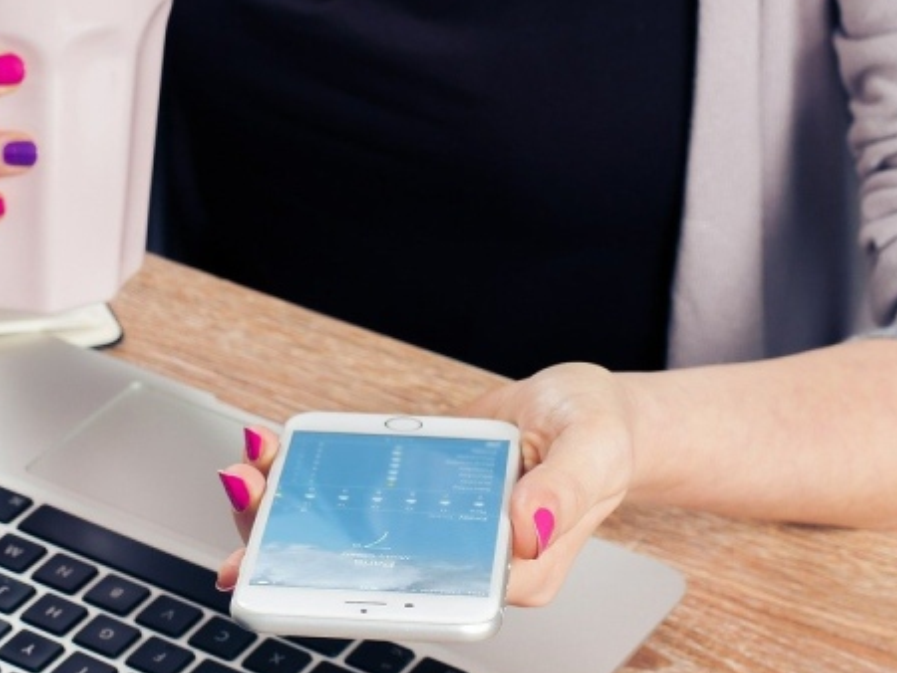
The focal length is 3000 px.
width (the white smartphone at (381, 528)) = 7cm.
